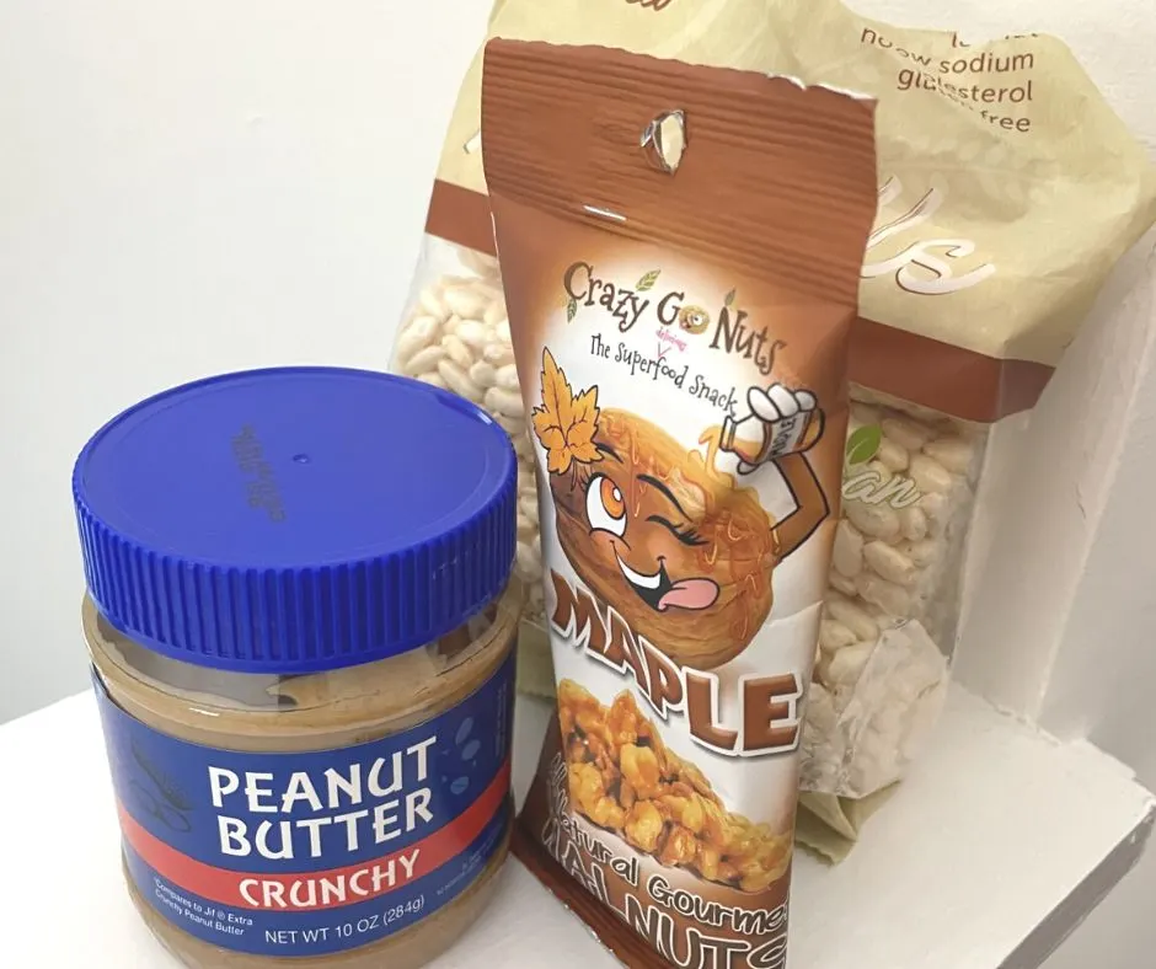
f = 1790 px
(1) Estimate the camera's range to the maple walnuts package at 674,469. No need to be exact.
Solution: 289 mm
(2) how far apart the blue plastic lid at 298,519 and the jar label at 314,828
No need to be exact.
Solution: 52 mm
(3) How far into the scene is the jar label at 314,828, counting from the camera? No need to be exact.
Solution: 298 mm
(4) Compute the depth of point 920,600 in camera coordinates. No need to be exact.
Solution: 346 mm
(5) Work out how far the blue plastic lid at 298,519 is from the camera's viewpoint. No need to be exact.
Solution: 292 mm
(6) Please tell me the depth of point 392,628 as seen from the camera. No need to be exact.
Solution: 289 mm
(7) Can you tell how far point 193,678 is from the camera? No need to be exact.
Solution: 295 mm
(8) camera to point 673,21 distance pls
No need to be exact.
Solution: 338 mm
